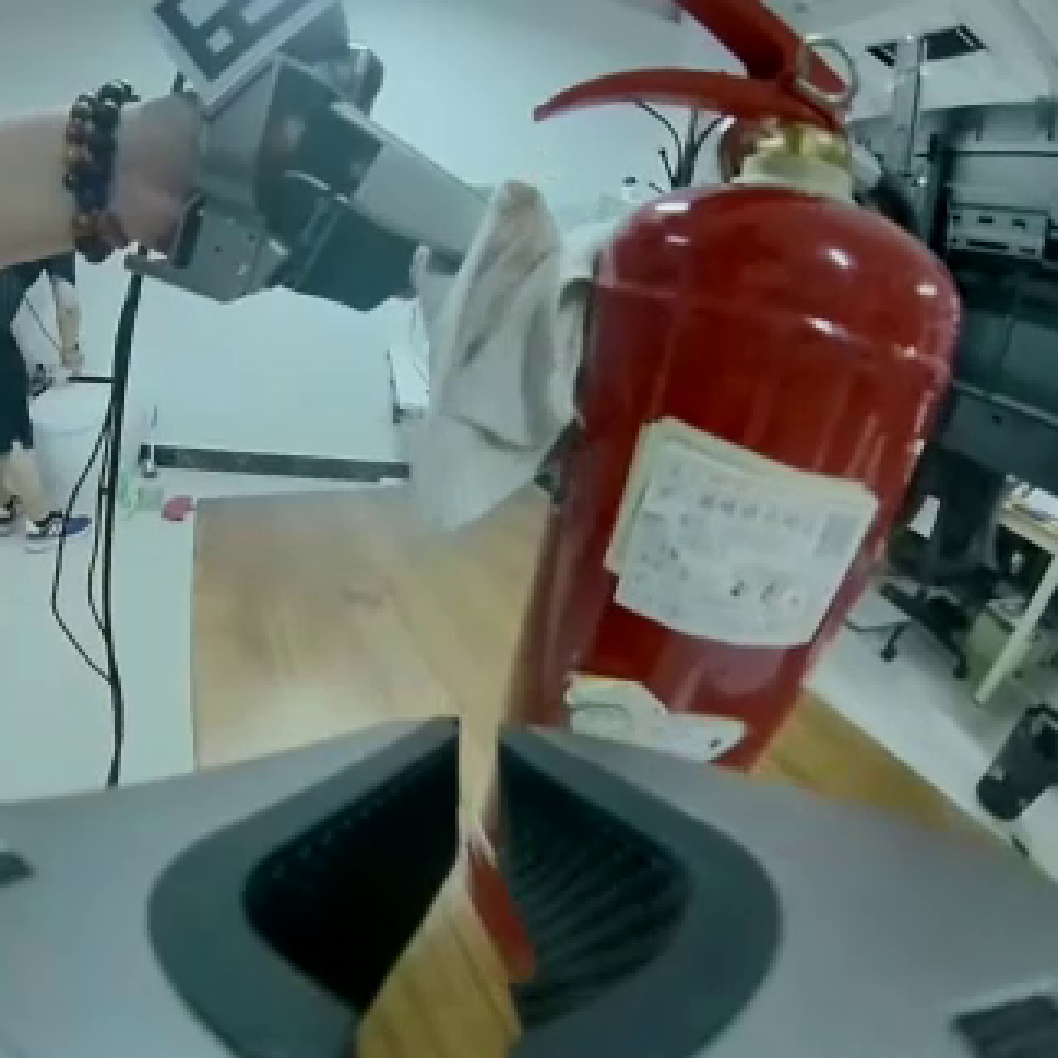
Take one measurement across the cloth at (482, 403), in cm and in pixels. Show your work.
True size ≈ 14.6 cm
Endpoints: (458, 524), (527, 187)
Size in pixels = √((527 − 458)² + (524 − 187)²) = 344 px
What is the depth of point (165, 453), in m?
2.341
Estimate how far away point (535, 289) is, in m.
0.183
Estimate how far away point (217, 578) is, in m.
0.530
